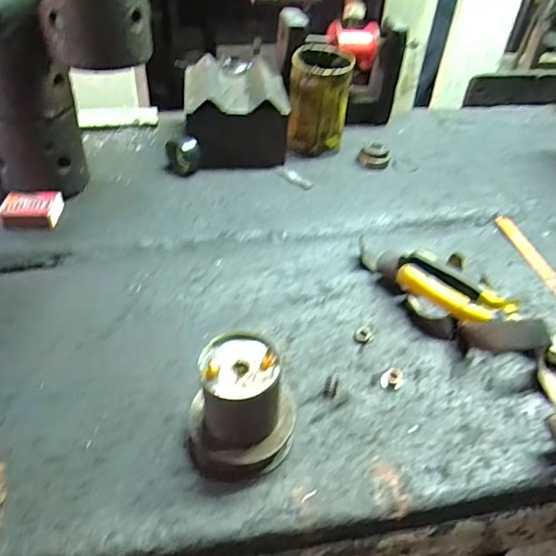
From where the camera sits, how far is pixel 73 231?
0.493 meters

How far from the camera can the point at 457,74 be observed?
86.9 cm

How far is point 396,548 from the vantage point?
1.080 feet

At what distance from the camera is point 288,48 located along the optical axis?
0.601 meters

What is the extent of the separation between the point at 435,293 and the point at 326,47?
0.364 metres

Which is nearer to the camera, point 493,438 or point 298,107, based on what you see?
point 493,438

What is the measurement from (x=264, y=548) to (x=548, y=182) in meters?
0.573

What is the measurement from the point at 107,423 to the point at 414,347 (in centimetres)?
25.3

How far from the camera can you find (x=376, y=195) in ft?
1.893

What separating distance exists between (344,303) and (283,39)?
36.4 cm

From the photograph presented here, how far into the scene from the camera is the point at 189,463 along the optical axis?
1.081 ft

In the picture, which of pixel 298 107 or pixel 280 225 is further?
pixel 298 107

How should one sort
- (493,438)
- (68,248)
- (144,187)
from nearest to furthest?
(493,438) → (68,248) → (144,187)

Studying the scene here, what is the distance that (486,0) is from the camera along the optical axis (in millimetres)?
786

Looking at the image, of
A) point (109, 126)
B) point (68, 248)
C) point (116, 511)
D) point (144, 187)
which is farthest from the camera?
point (109, 126)

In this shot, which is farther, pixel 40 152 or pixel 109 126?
pixel 109 126

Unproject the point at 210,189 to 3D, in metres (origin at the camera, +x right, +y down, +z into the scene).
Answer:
(-0.078, -0.102, 0.557)

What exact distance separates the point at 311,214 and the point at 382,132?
250 mm

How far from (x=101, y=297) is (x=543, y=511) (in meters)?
0.391

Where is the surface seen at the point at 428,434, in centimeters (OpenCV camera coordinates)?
(11.0, 11.4, 35.2)

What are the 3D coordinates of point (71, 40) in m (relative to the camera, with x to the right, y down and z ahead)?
(-0.170, -0.195, 0.396)

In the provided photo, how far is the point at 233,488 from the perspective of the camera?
0.317m

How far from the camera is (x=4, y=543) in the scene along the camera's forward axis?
283mm
